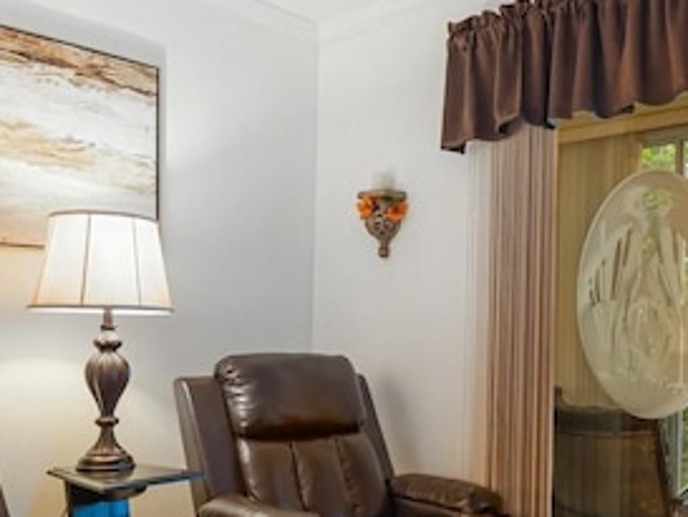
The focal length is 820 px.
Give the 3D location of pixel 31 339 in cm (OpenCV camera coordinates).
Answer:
(-109, 30, 304)

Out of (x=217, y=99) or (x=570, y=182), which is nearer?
(x=570, y=182)

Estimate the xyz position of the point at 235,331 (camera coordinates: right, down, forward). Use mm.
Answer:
(-462, 329, 3652)

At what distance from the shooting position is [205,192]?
11.7 ft

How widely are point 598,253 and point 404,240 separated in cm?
90

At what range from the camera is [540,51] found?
2992mm

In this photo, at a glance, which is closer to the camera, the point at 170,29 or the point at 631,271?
the point at 631,271

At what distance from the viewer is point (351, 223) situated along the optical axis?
3.82 meters

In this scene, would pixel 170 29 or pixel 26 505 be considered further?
pixel 170 29

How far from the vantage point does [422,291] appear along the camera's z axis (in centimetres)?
349

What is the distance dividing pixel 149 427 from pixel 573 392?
5.52 feet

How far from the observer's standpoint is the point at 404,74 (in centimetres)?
366

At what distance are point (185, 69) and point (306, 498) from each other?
6.01 feet

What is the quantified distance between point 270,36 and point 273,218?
2.72 ft

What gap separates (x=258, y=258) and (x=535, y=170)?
4.42 ft

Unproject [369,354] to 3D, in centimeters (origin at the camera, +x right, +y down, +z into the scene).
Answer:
(12, 44, 369)

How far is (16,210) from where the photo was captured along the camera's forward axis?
2995 mm

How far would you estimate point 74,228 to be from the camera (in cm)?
268

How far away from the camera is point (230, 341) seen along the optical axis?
11.9 feet

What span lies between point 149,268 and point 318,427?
2.80ft

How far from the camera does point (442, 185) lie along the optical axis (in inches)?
136
